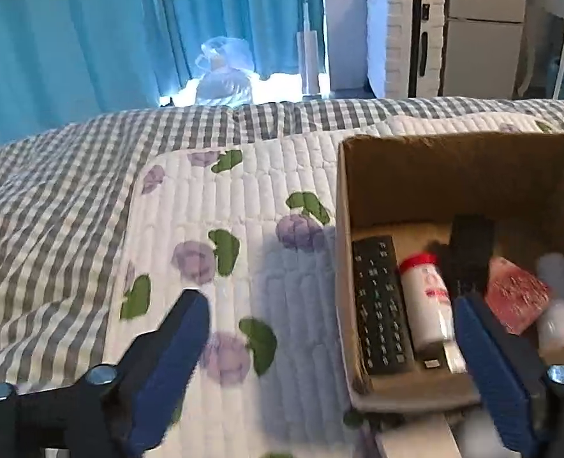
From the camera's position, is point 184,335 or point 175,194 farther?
point 175,194

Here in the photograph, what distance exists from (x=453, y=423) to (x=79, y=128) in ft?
1.91

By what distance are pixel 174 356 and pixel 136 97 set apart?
1.91 m

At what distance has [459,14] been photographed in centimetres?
139.6

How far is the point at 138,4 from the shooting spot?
5.490 ft

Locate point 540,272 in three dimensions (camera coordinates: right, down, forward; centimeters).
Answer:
(22.8, 4.4, 29.4)

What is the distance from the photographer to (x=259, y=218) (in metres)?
0.38

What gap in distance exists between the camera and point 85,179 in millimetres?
414

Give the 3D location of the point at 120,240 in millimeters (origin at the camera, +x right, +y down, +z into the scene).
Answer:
(-152, 13, 350)

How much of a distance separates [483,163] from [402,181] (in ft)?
0.25

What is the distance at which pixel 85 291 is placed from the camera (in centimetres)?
30.8

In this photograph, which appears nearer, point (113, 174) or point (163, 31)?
point (113, 174)

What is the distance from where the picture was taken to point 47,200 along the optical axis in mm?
381

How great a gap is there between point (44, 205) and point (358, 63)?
6.448 feet

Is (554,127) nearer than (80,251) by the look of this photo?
No

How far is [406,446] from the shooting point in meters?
0.23

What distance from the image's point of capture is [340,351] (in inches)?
11.88

